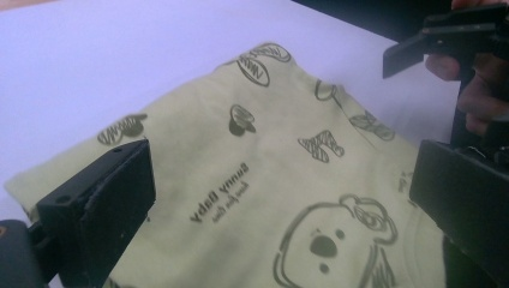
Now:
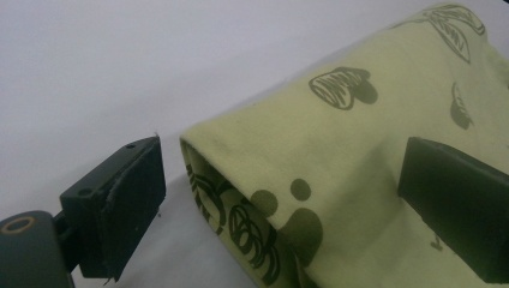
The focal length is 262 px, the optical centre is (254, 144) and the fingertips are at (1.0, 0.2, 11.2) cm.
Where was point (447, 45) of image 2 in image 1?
[245, 76]
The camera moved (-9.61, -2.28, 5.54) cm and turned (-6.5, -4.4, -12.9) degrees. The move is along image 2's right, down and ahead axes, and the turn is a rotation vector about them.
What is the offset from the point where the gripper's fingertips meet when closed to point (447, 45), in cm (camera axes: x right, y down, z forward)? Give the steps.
Match in image 1: (245, 76)
Lens distortion: small
With the camera's turn undone = (245, 76) rotated by (6.5, 4.4, 12.9) degrees = (284, 45)
Disparity in x = 284 - 447 = -163 px
Pixels from centre = 284 - 254 = 30 px
Depth = (focal length * move right - pixels from centre * move ahead) / disparity = (262 * (-9.61) - 30 * 5.54) / (-163) = (-2517.82 - 166.2) / (-163) = -2684.02 / (-163) = 16.5 cm
Right of the camera ~ 12.3 cm
Down from the camera ~ -6.3 cm
Offset = (right, down, depth) - fingertips = (12.3, -6.3, 16.5) - (1.0, 0.2, 11.2) = (11.3, -6.5, 5.3) cm
Would closing now pinch that exact spot? no
